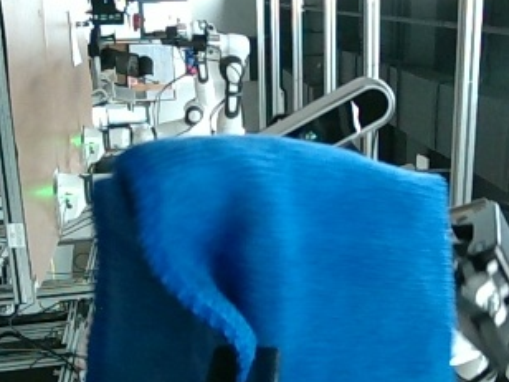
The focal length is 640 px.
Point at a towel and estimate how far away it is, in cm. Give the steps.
Pixel: (248, 242)
Edge pixels: (96, 292), (453, 300)
Size in pixels = √((453 - 96)² + (300 - 292)²) = 357 px
Real size ≈ 9.4 cm
Depth = focal length × real size / size in pixels = 640 × 9.4 / 357 = 16.9 cm
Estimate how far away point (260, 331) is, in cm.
15.5
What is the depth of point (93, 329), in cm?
16.4
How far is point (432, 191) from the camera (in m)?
0.18
